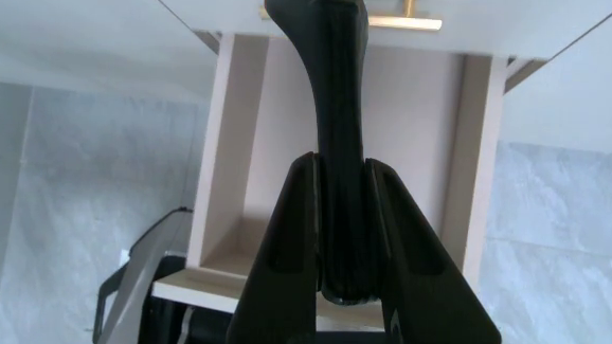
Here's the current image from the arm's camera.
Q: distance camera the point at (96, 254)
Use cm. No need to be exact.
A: around 109 centimeters
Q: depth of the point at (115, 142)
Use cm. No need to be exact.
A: around 107 centimeters
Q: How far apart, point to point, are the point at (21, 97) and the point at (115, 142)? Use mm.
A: around 318 millimeters
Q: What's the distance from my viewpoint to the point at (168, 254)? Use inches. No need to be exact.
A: around 30 inches
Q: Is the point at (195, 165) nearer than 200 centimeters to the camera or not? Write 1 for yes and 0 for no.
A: 1
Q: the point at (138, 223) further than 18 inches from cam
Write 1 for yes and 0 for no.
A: 1
